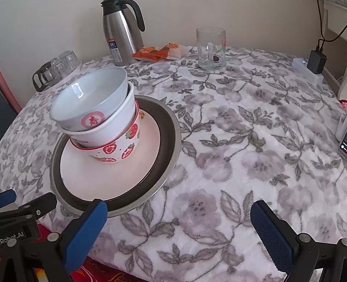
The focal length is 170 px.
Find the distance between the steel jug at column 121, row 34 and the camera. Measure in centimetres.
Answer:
48.7 centimetres
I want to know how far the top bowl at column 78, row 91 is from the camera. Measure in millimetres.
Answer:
228 millimetres
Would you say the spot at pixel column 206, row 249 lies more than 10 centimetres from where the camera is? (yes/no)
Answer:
yes
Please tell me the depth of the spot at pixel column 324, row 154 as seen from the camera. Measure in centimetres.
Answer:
23.4 centimetres
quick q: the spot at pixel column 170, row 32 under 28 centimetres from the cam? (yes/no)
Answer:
no
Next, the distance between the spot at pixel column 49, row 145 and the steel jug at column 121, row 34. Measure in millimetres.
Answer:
422 millimetres
